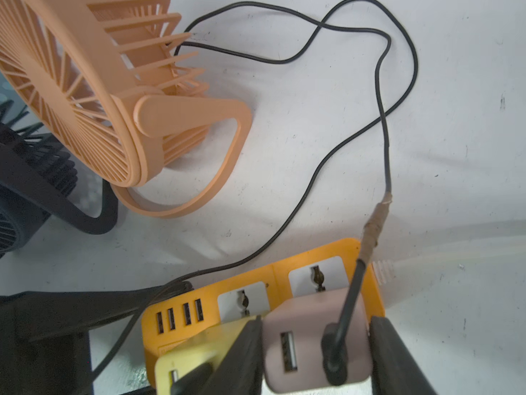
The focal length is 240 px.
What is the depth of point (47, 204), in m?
0.172
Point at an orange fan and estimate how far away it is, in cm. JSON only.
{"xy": [63, 64], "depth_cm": 11.7}
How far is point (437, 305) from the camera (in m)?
0.162
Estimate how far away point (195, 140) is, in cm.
19.3
